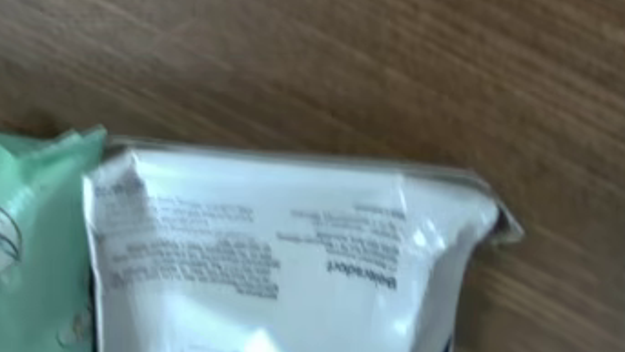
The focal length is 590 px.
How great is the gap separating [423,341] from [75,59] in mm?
99

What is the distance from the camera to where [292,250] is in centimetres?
11.2

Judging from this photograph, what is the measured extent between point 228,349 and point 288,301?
0.69 inches

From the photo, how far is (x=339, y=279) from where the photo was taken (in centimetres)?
11.2

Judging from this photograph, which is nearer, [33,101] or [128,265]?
[128,265]

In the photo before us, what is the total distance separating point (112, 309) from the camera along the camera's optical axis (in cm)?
11.8

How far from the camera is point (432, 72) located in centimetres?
12.9

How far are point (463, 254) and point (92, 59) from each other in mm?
93

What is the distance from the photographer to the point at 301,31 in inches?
5.10

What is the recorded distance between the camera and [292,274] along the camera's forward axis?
113mm

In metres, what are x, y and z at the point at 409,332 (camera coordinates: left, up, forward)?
(-0.018, -0.029, 0.111)

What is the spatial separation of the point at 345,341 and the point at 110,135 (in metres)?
0.072

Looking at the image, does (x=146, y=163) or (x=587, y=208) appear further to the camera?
(x=587, y=208)

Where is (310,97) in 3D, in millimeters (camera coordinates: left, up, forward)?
(1, 17, 132)

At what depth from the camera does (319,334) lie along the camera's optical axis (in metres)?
0.116

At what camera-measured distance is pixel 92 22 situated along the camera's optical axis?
0.436 feet

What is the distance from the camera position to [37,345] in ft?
0.376

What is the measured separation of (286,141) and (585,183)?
65mm

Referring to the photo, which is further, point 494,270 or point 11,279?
point 494,270

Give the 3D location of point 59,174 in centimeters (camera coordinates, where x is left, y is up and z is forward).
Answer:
(4.8, 0.0, 10.9)

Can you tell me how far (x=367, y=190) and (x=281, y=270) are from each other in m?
0.023
